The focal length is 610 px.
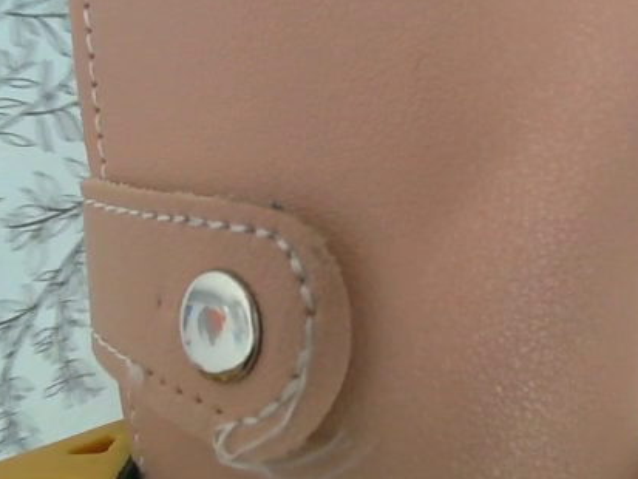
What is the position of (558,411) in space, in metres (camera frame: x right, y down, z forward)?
(0.021, 0.015, 0.053)

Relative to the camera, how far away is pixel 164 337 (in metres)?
0.060

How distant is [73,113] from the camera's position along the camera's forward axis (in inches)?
4.69

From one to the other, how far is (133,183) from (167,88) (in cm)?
1.1

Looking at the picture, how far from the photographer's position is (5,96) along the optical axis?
0.121 metres

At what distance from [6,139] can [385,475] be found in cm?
10.4

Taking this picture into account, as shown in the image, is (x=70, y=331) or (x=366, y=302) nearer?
(x=366, y=302)

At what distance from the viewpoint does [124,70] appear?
63 millimetres

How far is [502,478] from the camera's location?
0.175ft

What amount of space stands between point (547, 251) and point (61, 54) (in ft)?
0.338

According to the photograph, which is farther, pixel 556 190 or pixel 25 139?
pixel 25 139

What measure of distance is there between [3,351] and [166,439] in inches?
3.10

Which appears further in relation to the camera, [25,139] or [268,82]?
[25,139]

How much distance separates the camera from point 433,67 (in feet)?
0.162

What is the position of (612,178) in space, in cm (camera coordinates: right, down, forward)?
(2.5, -0.5, 5.1)

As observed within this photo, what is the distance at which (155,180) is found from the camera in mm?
63

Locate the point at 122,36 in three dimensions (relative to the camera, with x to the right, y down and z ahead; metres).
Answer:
(-0.020, -0.021, 0.063)

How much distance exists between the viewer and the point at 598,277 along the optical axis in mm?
52

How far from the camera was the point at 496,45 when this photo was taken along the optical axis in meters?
0.048

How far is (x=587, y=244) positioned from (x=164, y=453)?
0.156 ft
